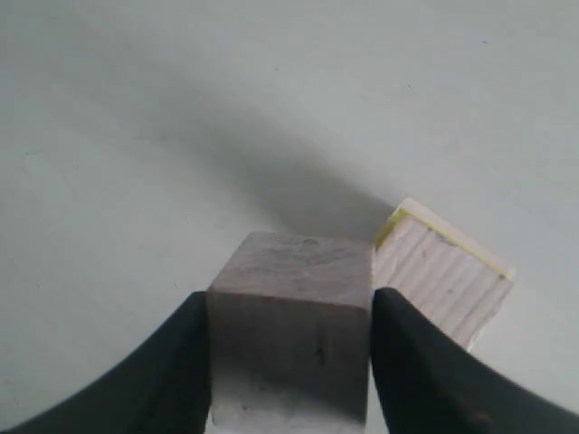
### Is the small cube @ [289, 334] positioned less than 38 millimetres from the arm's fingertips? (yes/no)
Yes.

